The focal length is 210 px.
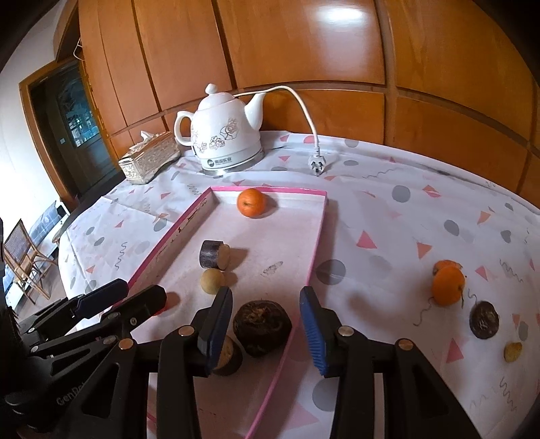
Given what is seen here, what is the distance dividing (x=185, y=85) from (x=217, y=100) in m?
0.303

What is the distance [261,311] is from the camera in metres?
0.155

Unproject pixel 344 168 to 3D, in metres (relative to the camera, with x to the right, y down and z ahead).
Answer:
(0.150, -0.126, 0.357)

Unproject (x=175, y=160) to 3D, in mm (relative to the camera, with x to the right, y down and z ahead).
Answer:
(-286, -237, 587)

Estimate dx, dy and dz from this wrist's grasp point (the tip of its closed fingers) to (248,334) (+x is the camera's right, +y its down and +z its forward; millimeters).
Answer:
(-14, 40, 18)

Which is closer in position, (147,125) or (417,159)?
(417,159)

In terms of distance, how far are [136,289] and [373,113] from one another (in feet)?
1.684

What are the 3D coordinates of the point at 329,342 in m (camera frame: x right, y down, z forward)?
(0.025, 0.042, 0.071)

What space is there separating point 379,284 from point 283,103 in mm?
442

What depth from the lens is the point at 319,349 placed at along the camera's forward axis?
7.2 centimetres

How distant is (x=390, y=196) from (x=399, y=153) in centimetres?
15.1

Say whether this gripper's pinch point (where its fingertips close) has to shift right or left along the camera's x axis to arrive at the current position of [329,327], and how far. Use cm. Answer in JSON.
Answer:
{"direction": "right", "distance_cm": 2.6}

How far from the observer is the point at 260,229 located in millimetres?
269

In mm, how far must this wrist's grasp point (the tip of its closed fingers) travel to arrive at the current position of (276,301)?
68

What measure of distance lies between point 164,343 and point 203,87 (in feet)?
2.151

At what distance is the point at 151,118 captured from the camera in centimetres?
67.8

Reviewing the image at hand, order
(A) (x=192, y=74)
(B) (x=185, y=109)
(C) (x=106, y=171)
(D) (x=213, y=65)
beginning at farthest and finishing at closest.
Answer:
(C) (x=106, y=171) → (B) (x=185, y=109) → (A) (x=192, y=74) → (D) (x=213, y=65)

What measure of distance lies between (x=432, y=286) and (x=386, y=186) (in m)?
0.175

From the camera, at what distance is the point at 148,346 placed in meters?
0.067

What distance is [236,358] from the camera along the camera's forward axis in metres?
0.139

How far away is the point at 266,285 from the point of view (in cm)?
20.7

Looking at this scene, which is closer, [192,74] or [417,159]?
[417,159]

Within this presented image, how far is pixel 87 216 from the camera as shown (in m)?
0.472

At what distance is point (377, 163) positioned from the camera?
13.80 inches

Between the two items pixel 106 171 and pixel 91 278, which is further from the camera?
pixel 106 171

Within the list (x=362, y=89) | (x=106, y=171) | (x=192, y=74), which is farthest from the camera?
(x=106, y=171)

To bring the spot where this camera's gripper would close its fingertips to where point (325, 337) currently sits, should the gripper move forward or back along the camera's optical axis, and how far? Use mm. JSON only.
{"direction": "back", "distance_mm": 56}
